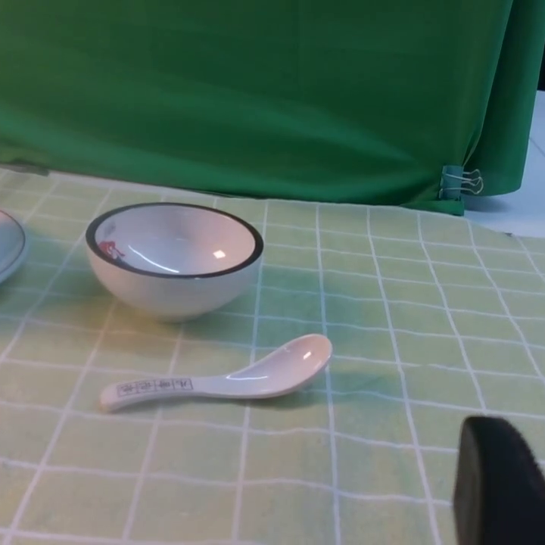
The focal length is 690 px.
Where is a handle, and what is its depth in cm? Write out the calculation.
Pixel: (121, 394)
Edge pixels: (100, 400), (193, 381)
Apparent span = √((193 − 100)² + (400 − 381)²) = 95 px
Actual span ≈ 4.7 cm
Depth = focal length × actual span / apparent span = 690 × 4.7 / 95 = 34.1 cm
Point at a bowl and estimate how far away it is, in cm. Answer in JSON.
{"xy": [175, 252], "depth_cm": 45.5}
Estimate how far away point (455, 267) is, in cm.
53.2
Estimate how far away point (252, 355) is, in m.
0.40
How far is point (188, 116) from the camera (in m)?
0.63
